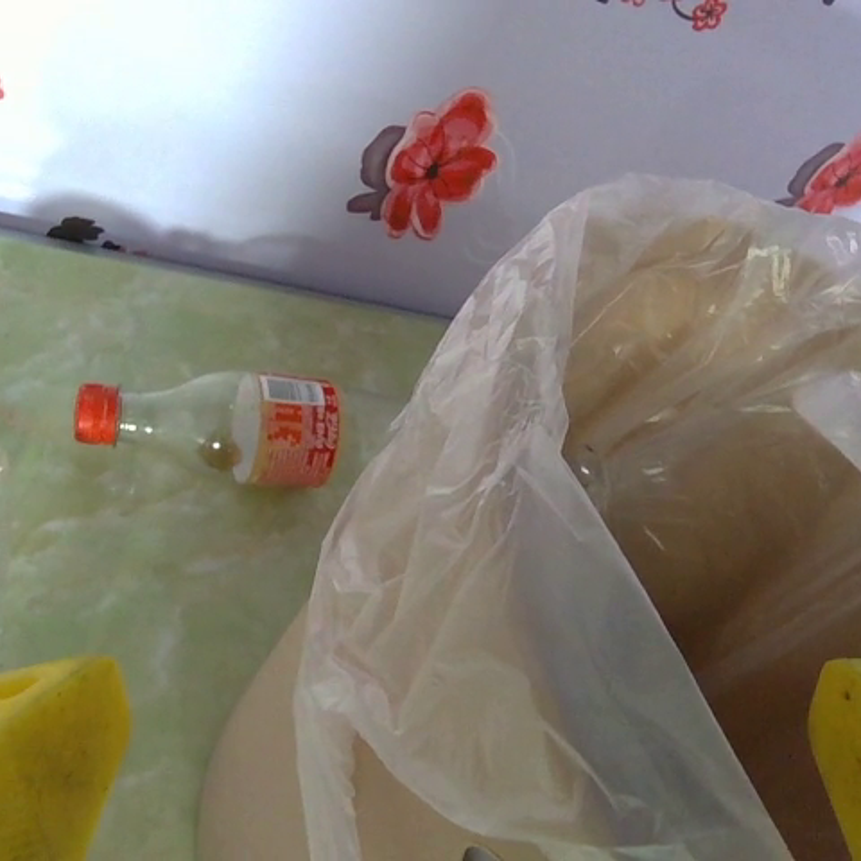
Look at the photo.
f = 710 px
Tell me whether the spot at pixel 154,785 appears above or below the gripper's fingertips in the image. below
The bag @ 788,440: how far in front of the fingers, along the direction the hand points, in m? about 0.149 m
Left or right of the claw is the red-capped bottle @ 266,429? left
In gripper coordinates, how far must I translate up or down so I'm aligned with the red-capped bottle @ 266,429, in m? 0.105 m down
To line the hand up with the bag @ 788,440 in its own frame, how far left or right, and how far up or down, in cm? 11.2 cm right; 5.2 cm down
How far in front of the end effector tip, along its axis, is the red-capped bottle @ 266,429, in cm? about 24.7 cm
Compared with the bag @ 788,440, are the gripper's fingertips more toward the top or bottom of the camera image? bottom
